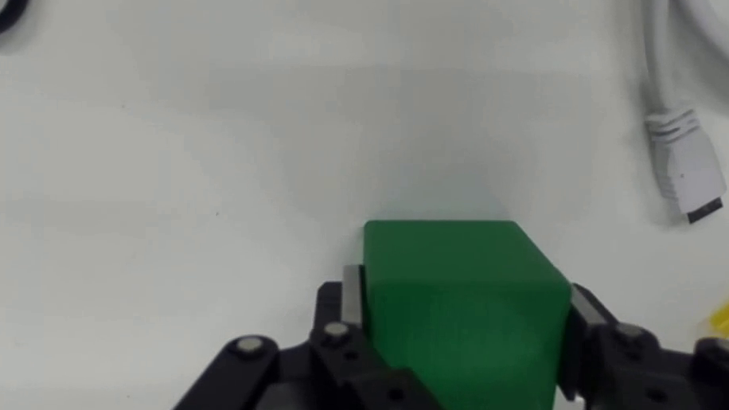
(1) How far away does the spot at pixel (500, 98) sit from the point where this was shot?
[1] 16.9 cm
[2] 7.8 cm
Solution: 1
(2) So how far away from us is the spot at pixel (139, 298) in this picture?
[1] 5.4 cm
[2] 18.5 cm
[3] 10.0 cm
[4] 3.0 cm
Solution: 2
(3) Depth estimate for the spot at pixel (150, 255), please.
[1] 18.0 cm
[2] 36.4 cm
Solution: 1
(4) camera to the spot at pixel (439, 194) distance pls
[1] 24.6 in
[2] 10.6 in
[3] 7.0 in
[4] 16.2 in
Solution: 3
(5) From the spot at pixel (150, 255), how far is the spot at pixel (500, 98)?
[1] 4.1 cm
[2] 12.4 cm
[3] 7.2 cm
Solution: 2
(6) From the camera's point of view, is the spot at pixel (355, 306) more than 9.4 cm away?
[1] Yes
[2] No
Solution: 1
